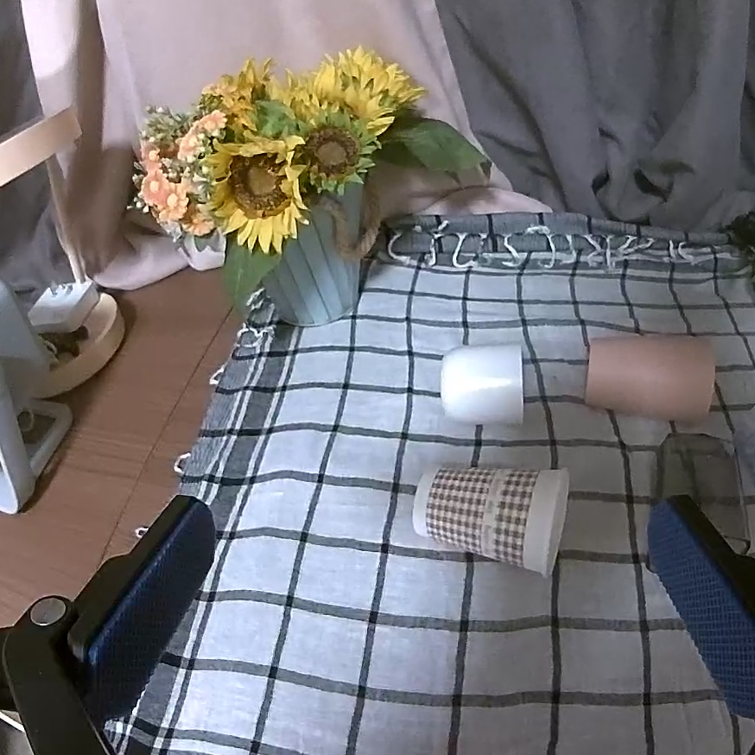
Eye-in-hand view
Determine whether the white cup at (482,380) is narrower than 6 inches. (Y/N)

Y.

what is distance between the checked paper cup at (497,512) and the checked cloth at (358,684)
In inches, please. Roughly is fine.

About 6 inches.

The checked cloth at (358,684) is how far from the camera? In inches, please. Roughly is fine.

About 11 inches.

